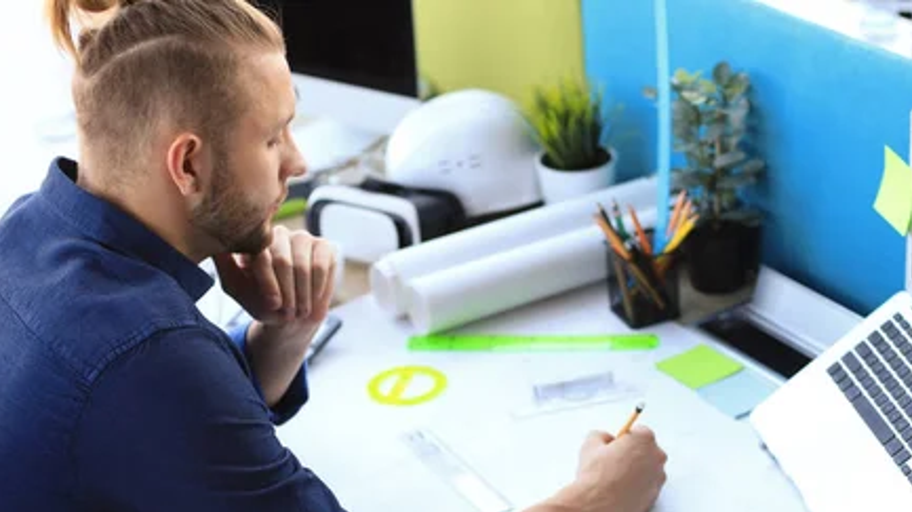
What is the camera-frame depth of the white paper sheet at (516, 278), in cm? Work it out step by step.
Edge pixels: (406, 312), (606, 250)
Real size parallel to the image plane ~ 27.7 cm
Size in pixels = sqrt((606 - 406)**2 + (312 - 250)**2) = 209 px
Focal length ~ 1430 px
Depth = focal length * real size / size in pixels = 1430 * 27.7 / 209 = 189.5 cm
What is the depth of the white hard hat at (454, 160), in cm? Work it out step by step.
Edge pixels: (385, 153), (538, 153)
Real size parallel to the image plane ~ 22.9 cm
Size in pixels = 538 - 385 = 153 px
Depth = focal length * real size / size in pixels = 1430 * 22.9 / 153 = 214.0 cm
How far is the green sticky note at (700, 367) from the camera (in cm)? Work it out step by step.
Edge pixels: (656, 364), (744, 367)
Real size parallel to the image plane ~ 10.8 cm
Size in pixels = sqrt((744 - 656)**2 + (367 - 364)**2) = 88 px
Depth = focal length * real size / size in pixels = 1430 * 10.8 / 88 = 175.5 cm
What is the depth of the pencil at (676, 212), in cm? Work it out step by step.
Edge pixels: (686, 192), (666, 238)
Real size parallel to the image plane ~ 6.6 cm
Size in pixels = sqrt((686 - 666)**2 + (238 - 192)**2) = 50 px
Depth = focal length * real size / size in pixels = 1430 * 6.6 / 50 = 188.8 cm
